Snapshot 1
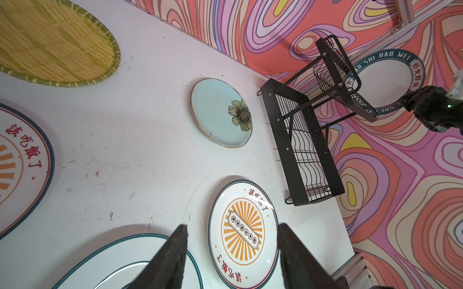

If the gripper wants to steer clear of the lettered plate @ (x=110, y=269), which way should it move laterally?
right
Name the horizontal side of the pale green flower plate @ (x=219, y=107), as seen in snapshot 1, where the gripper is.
right
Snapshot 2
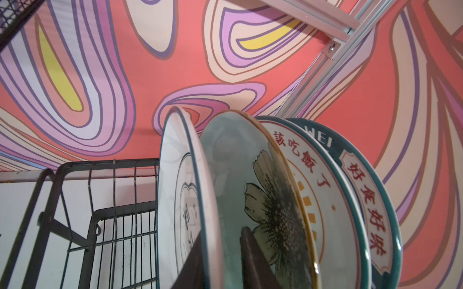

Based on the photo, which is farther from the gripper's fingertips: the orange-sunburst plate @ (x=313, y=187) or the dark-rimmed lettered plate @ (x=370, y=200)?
the dark-rimmed lettered plate
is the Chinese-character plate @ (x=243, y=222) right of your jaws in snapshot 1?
yes
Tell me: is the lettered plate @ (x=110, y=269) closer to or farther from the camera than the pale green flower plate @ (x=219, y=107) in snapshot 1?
closer
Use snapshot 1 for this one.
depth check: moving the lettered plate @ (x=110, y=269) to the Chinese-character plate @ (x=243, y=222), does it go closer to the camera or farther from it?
farther
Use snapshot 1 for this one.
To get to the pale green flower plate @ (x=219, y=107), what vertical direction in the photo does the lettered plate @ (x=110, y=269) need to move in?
up
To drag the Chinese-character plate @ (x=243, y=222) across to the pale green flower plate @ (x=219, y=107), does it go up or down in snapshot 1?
up
